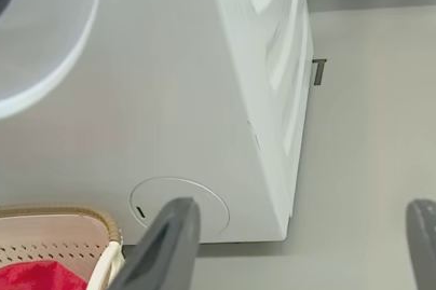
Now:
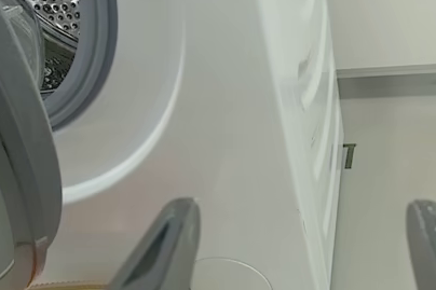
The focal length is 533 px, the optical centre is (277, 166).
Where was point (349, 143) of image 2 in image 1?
[319, 59]
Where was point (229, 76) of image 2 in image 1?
out of view
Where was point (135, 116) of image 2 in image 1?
[59, 20]
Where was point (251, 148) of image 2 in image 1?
[192, 53]
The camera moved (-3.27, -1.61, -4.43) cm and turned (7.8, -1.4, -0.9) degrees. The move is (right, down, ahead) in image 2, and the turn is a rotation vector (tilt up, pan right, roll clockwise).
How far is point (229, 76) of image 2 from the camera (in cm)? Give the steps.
Match in image 1: out of view, so can't triangulate
Depth: about 43.5 cm
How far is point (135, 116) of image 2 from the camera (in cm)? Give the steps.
Match in image 1: (59, 20)
Lens distortion: small
Corrected for the turn = (59, 20) rotated by (-7.8, 1.4, 0.9) degrees = (81, 93)
Shift in x = 81 - 135 = -54 px
Pixels from centre = 81 - 277 = -196 px
Depth = (focal length * move right - pixels from centre * move ahead) / shift = (533 * (-3.27) - (-196) * (-4.43)) / (-54) = (-1742.91 - 868.28) / (-54) = -2611.19 / (-54) = 48.4 cm
